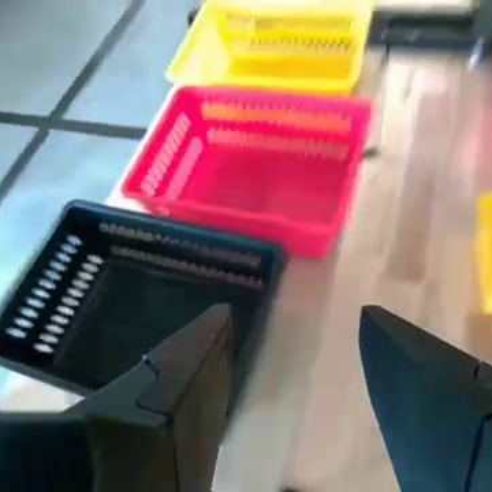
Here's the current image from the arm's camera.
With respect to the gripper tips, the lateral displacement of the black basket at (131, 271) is 108 mm left.
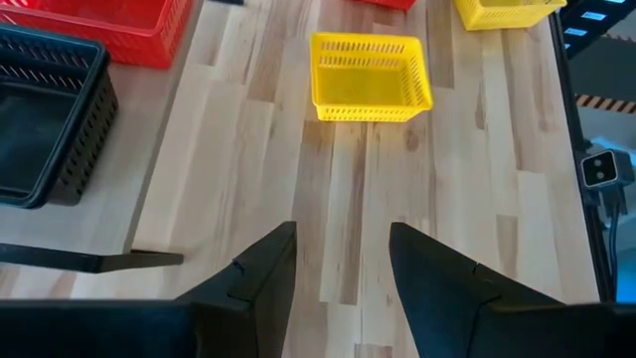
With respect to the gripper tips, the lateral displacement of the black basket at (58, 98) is 219 mm left.
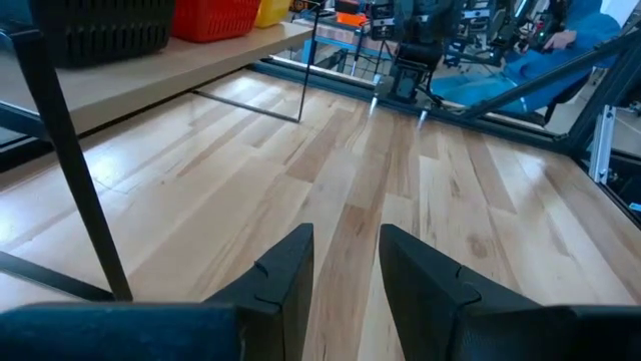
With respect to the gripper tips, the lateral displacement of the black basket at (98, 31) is 132 mm left.
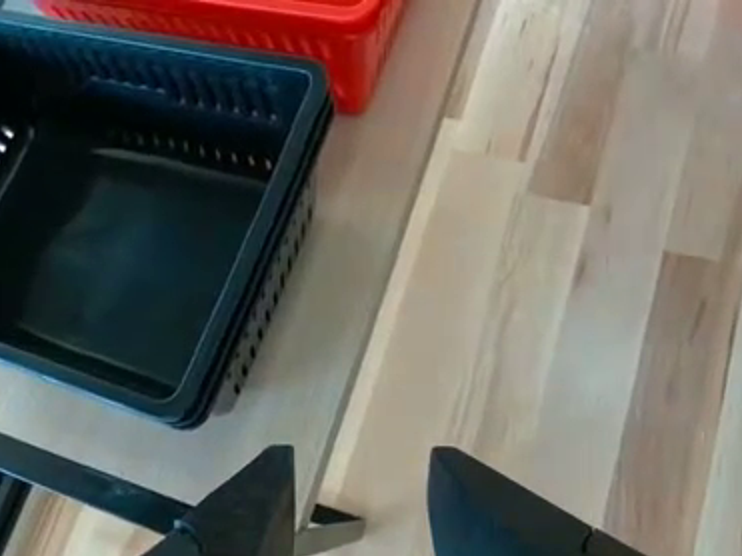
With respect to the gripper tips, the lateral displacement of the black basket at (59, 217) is 115 mm left.
